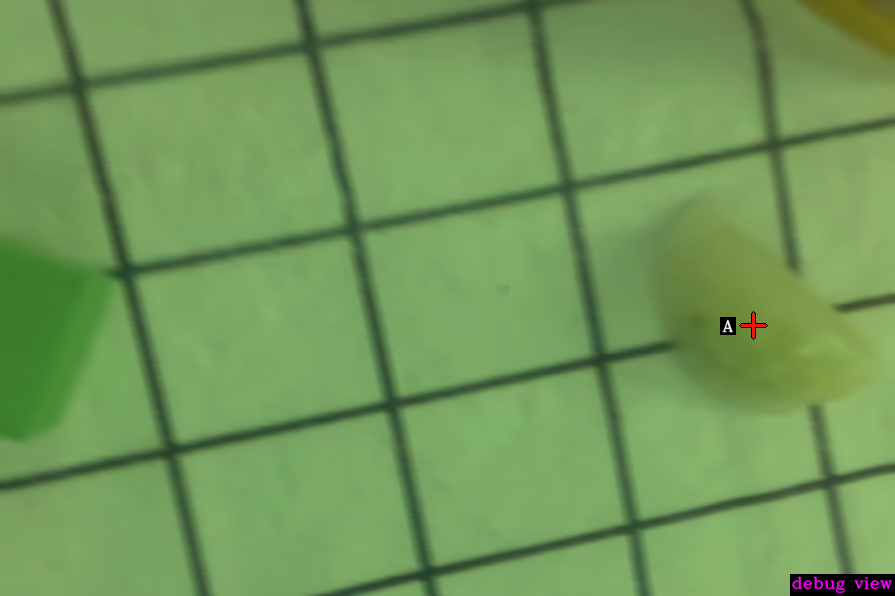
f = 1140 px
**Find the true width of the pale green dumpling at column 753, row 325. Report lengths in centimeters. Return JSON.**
{"answer_cm": 3.3}

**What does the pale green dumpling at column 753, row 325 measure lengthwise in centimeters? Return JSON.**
{"answer_cm": 5.5}

